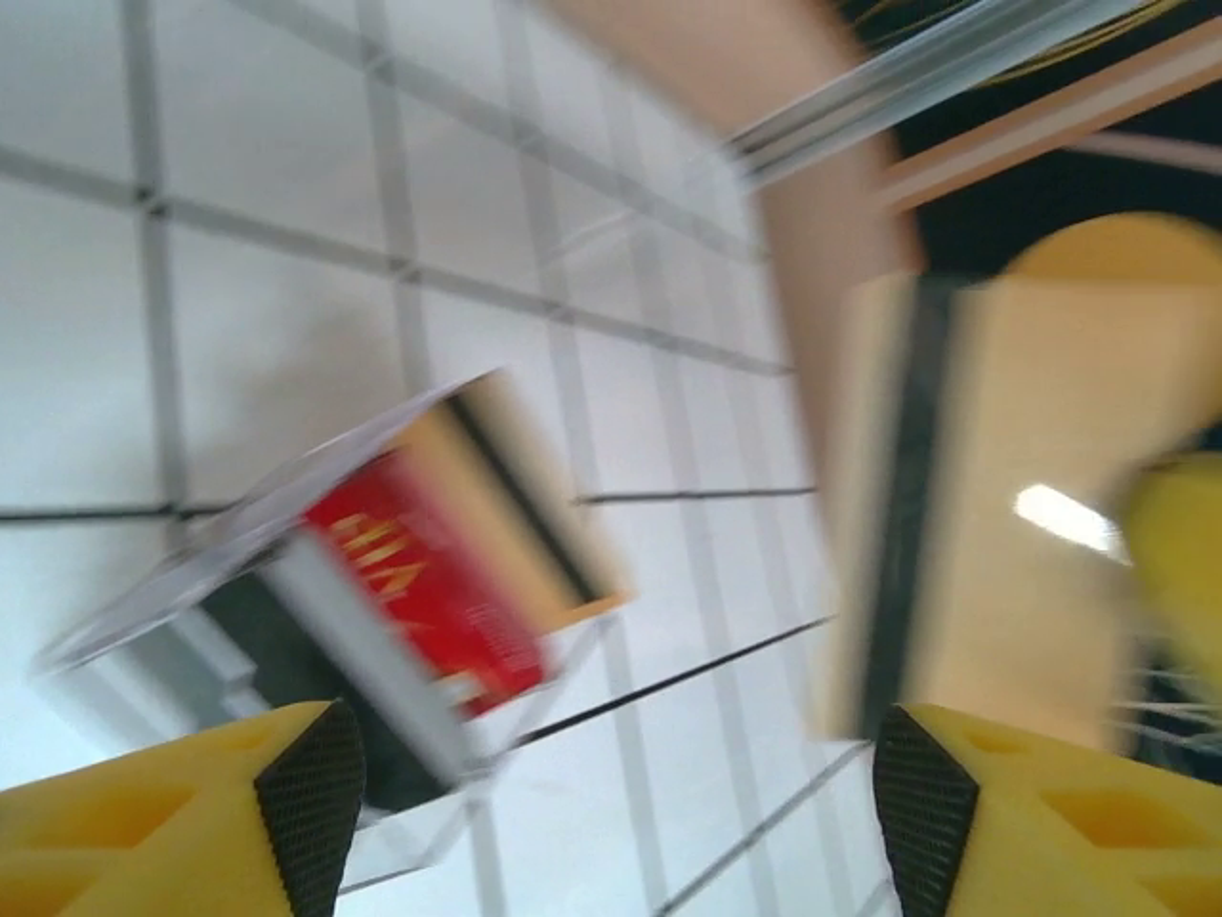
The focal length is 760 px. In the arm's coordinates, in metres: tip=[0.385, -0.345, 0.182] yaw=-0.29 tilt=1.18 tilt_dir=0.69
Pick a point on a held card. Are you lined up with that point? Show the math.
Held card: at (955, 518)
Where the gripper would land, going straight down: (72, 763)
Error right in the image ≈ 0.055 m
Error up in the image ≈ 0.037 m
Image right, in the arm's axes = (cos(yaw), sin(yaw)) = (cos(-0.29), sin(-0.29)) = (0.958, -0.286)
Image up, in the arm's axes = (-sin(yaw), cos(yaw)) = (0.286, 0.958)
Move = error right × image right + error up × image up = 0.055 × (0.958, -0.286) + 0.037 × (0.286, 0.958) = (0.063, 0.020) m
Goal = tip + move = (0.385, -0.345) + (0.063, 0.020) = (0.448, -0.325) m
Length of the move = √(0.063² + 0.020²) = 0.066 m
Lined up (within 0.02 m)? 0.066 ≥ 0.02, so no
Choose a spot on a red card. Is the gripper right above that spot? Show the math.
Red card: at (411, 575)
Where the gripper would land, going straight down: (72, 763)
Error right in the image ≈ 0.055 m
Error up in the image ≈ 0.051 m
Image right, in the arm's axes = (cos(yaw), sin(yaw)) = (cos(-0.29), sin(-0.29)) = (0.958, -0.286)
Image up, in the arm's axes = (-sin(yaw), cos(yaw)) = (0.286, 0.958)
Move = error right × image right + error up × image up = 0.055 × (0.958, -0.286) + 0.051 × (0.286, 0.958) = (0.067, 0.033) m
Goal = tip + move = (0.385, -0.345) + (0.067, 0.033) = (0.452, -0.312) m
Length of the move = √(0.067² + 0.033²) = 0.075 m
Lined up (within 0.02 m)? 0.075 ≥ 0.02, so no
